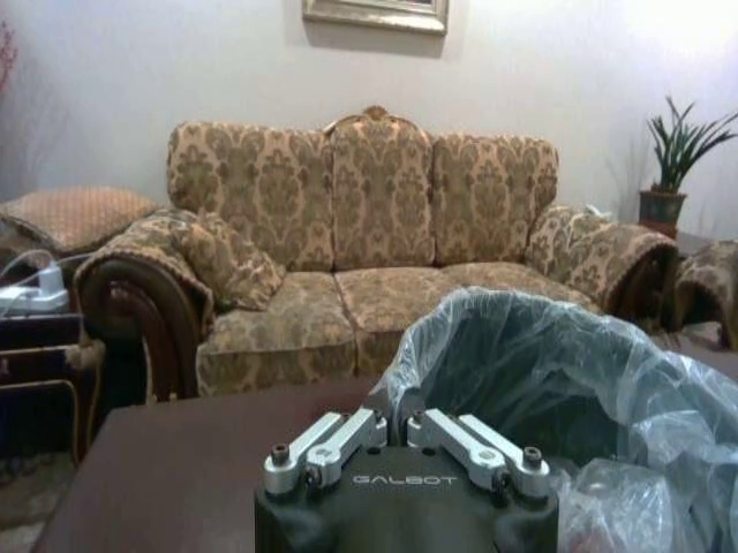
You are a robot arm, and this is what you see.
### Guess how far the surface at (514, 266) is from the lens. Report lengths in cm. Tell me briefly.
Along the camera's viewing axis, the surface at (514, 266) is 201.3 centimetres out.

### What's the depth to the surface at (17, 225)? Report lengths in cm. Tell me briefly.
The surface at (17, 225) sits 143.6 centimetres from the camera.

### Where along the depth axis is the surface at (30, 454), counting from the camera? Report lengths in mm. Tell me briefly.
The distance from the camera to the surface at (30, 454) is 1282 millimetres.

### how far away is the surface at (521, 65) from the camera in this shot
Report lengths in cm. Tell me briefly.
The z-distance from the camera to the surface at (521, 65) is 230.8 centimetres.

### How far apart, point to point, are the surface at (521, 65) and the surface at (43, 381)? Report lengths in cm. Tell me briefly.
distance from the surface at (521, 65) to the surface at (43, 381) is roughly 260.4 centimetres

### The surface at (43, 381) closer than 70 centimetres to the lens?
no

